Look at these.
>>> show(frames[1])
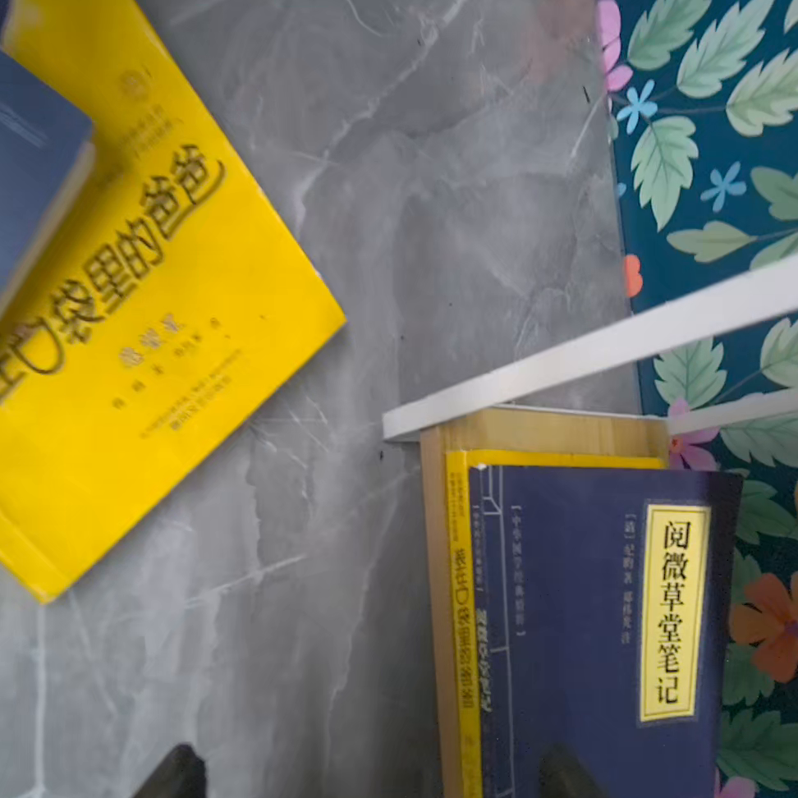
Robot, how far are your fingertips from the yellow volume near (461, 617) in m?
0.137 meters

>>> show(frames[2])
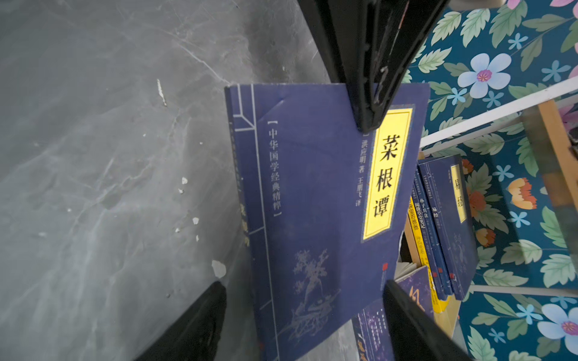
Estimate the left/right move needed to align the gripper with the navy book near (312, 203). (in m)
Right by 0.008 meters

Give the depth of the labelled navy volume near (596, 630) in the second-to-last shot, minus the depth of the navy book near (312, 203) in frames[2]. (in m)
0.111 meters

